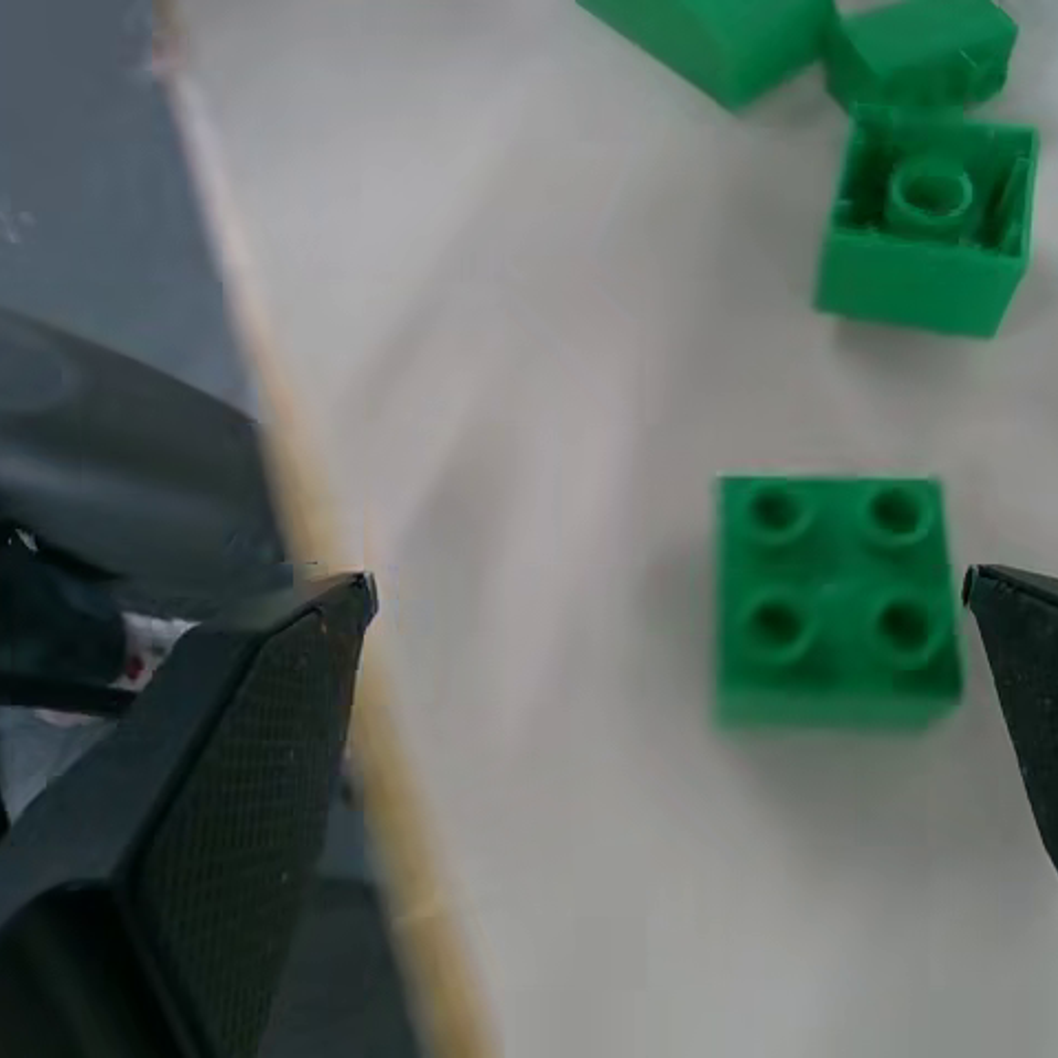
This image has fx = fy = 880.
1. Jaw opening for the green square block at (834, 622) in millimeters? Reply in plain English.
Best guess: 30 mm.
